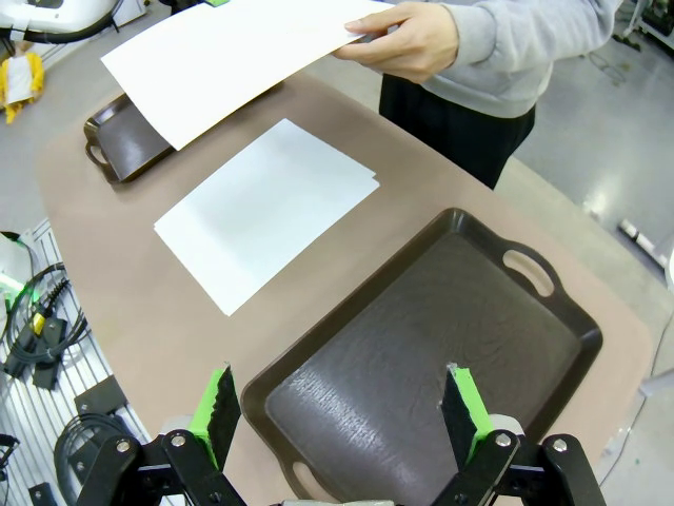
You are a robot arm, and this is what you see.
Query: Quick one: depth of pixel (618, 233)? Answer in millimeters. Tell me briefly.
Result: Along the camera's viewing axis, pixel (618, 233) is 1574 millimeters out.
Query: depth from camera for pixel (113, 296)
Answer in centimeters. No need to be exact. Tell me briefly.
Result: In camera coordinates, pixel (113, 296) has a depth of 51 centimeters.
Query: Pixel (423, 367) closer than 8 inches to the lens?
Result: No
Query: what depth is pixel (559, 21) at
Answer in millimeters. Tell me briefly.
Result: Pixel (559, 21) is at a depth of 359 millimeters.
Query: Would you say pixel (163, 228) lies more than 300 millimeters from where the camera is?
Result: Yes
